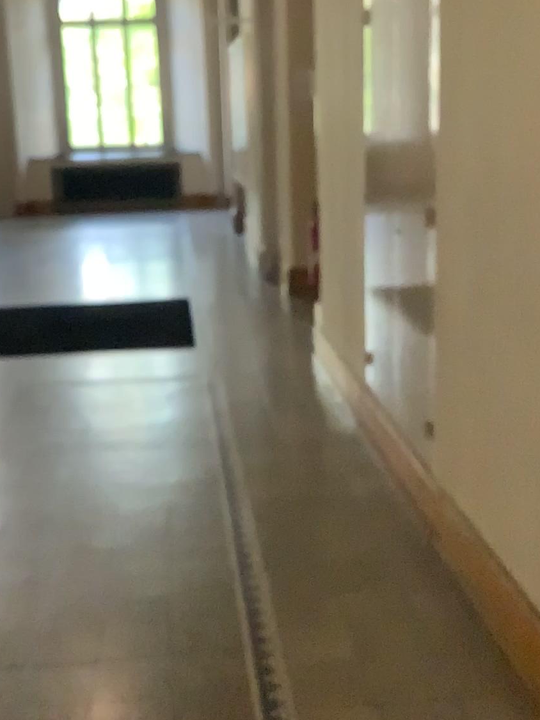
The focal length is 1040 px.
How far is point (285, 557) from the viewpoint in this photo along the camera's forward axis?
345cm

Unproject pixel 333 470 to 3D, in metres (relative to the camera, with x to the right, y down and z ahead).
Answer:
(0.26, 0.45, 4.28)

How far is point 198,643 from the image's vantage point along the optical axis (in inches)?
114

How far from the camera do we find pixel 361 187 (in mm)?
3972

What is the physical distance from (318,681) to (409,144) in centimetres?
195

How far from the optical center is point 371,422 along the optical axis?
4394 millimetres

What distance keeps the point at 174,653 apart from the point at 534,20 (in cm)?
184

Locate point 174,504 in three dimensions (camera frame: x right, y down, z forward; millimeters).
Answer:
(-361, 547, 3942)

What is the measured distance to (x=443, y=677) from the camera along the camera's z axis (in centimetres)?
270

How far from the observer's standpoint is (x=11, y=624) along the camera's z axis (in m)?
3.03

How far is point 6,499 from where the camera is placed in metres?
4.02

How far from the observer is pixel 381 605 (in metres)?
3.10

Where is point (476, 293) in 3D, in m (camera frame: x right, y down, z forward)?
(0.58, -0.19, 2.93)

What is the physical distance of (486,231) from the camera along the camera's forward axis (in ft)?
9.20
